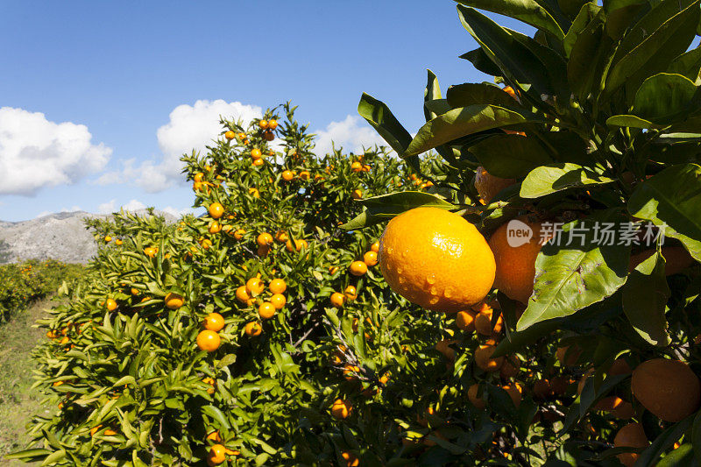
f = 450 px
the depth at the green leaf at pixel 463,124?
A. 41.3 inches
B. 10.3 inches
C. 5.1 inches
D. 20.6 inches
B. 10.3 inches
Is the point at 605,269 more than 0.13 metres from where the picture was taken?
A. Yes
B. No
A. Yes
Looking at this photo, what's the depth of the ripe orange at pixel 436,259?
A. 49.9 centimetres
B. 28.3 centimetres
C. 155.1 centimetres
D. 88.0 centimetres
B. 28.3 centimetres
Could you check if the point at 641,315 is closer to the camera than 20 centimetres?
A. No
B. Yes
A. No
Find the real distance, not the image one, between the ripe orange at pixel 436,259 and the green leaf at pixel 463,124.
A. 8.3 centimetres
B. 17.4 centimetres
A. 8.3 centimetres
